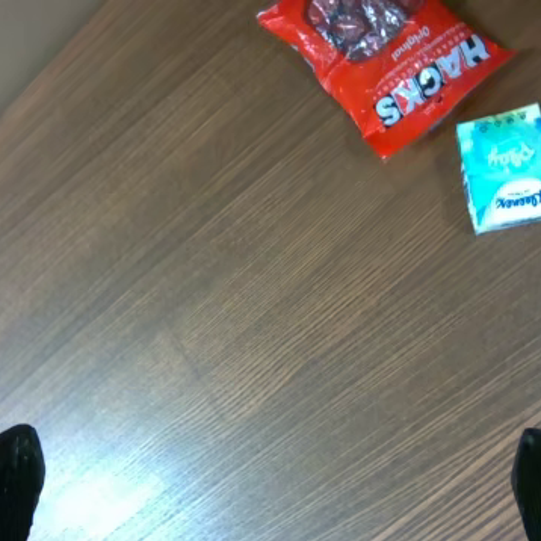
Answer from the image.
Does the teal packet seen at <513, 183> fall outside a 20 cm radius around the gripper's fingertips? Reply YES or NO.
YES.
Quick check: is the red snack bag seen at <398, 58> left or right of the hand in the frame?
Right.
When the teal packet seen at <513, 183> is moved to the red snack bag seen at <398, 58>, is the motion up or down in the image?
Up.
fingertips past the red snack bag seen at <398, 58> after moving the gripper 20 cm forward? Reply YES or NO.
NO.
